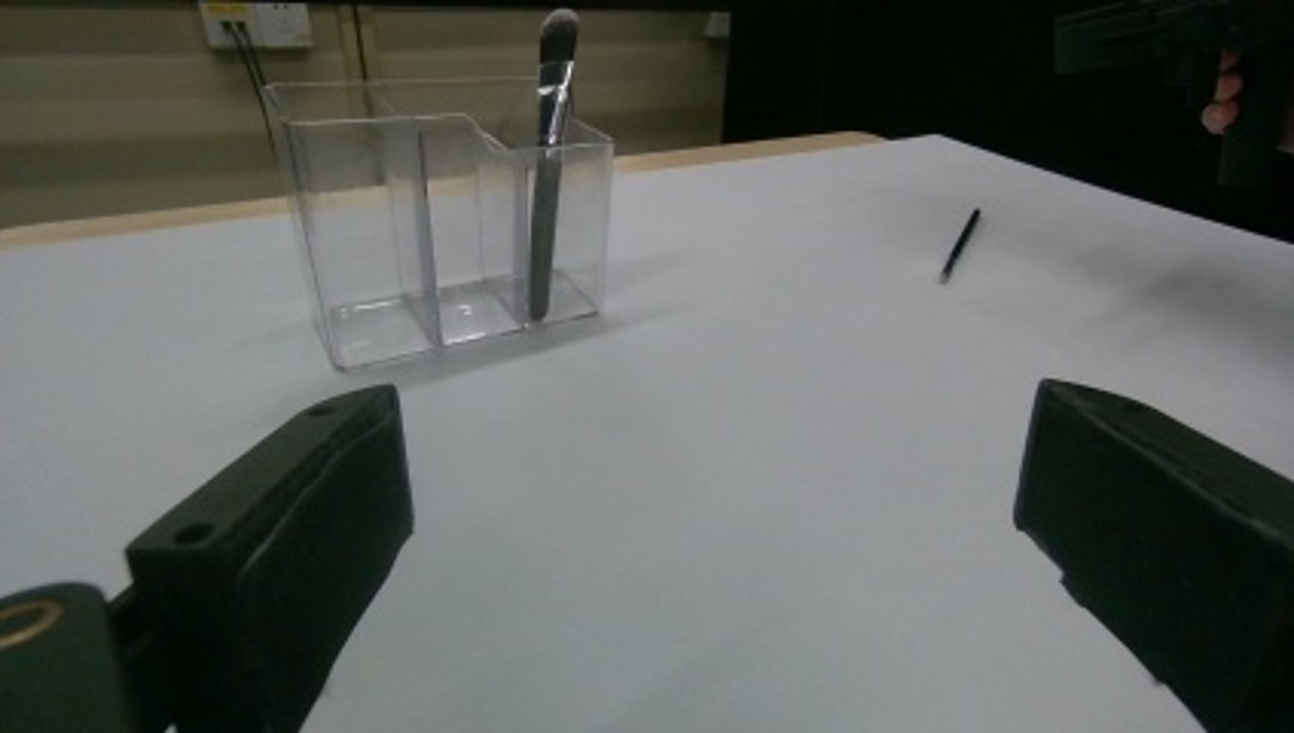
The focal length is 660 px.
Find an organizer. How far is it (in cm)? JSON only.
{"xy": [410, 157], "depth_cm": 23.8}
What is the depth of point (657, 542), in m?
0.21
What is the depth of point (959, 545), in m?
0.22
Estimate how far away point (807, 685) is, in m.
0.17
